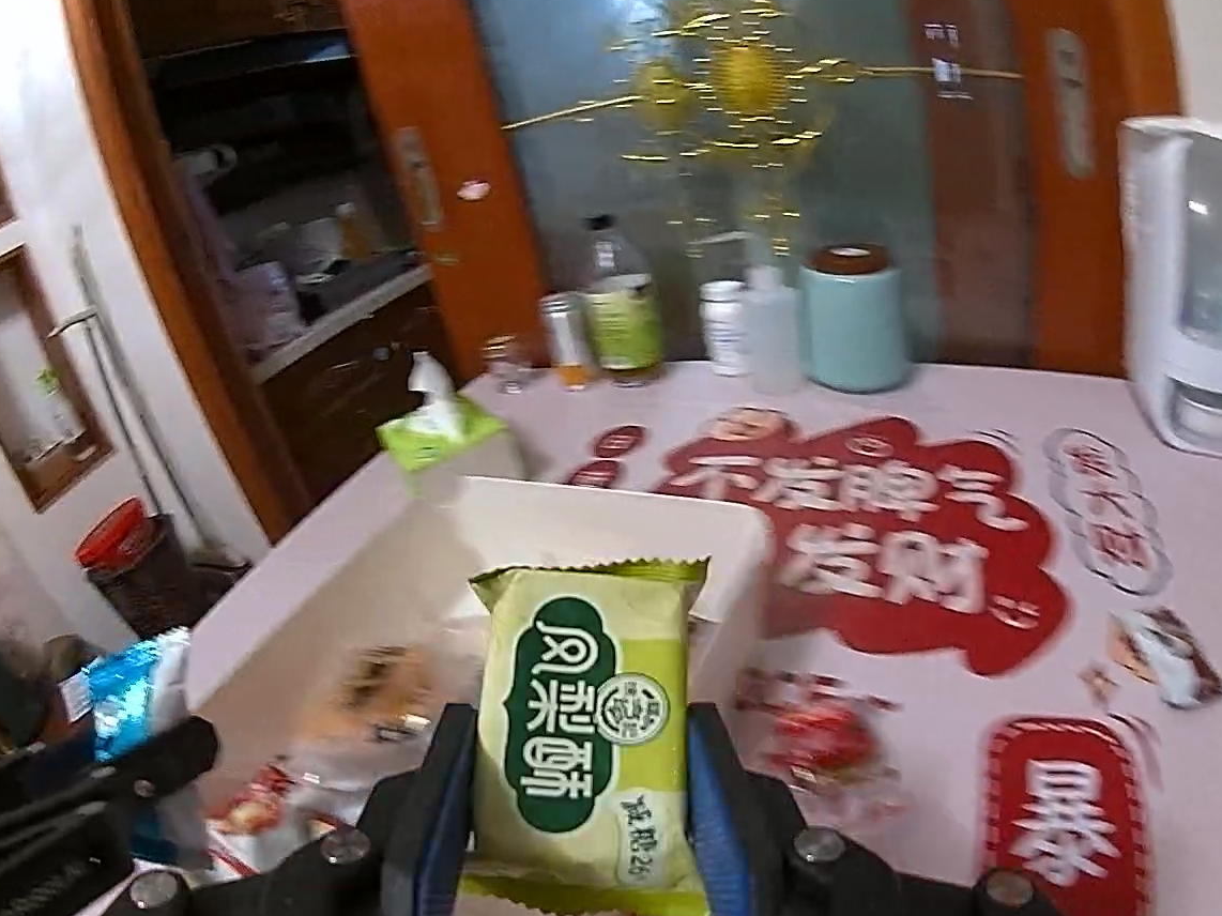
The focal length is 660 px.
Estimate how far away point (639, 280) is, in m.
0.597
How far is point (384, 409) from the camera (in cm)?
151.2
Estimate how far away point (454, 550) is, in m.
0.420
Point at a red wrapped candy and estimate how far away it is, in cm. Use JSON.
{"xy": [824, 739], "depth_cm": 25.4}
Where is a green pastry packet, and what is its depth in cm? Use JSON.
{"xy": [589, 734], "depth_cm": 10.4}
